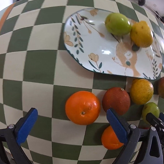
How broad is the bright orange seen at (x=83, y=107)? I need it in centimeters. Leave out the unit.

5.8

Checking: how far is the checkered tablecloth seen at (x=38, y=67) from my camera right now? I need it in centimeters. Leave out the unit.

17.2

